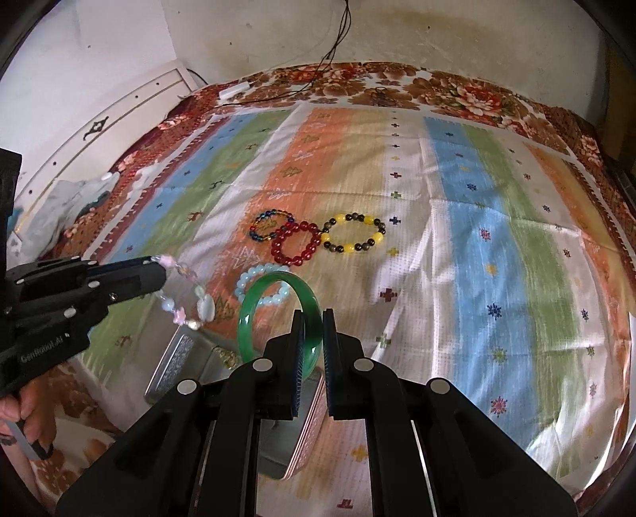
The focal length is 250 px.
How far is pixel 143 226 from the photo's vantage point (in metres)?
0.402

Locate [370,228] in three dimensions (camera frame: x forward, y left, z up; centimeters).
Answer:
(32.7, -7.3, 4.4)

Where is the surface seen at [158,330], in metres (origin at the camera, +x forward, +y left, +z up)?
(0.261, 0.207, -0.091)

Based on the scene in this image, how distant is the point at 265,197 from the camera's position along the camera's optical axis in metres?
0.397

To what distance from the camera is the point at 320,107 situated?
630mm

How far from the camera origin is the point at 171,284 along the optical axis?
13.8cm

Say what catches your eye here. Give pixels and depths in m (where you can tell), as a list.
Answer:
- cloth (457,238): 0.297 m
- bangle (278,314)
- red bead bracelet (295,243)

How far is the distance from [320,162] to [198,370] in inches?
15.87

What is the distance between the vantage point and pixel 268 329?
0.257 m

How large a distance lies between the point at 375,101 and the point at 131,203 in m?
0.759

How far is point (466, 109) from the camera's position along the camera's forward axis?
0.579 m

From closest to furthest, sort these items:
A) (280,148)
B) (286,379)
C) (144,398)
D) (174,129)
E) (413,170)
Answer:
(286,379), (144,398), (413,170), (280,148), (174,129)

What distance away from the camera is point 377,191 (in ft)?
1.210

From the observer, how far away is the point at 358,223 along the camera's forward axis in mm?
336

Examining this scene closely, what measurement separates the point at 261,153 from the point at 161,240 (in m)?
0.282

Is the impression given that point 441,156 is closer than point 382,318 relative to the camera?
No

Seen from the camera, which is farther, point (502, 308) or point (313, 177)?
point (313, 177)

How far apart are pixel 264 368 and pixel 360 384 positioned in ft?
0.105
